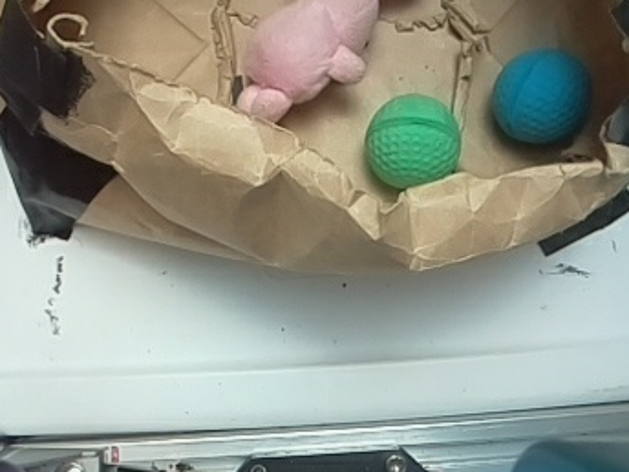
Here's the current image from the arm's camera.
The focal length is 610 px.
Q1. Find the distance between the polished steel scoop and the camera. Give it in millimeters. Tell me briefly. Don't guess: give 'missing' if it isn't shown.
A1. missing

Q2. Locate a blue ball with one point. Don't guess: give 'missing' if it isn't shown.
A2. x=540, y=96

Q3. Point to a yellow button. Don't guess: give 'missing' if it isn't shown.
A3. missing

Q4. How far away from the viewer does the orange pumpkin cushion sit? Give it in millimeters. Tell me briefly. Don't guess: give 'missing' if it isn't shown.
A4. missing

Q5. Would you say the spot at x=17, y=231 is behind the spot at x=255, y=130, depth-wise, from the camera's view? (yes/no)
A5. Yes

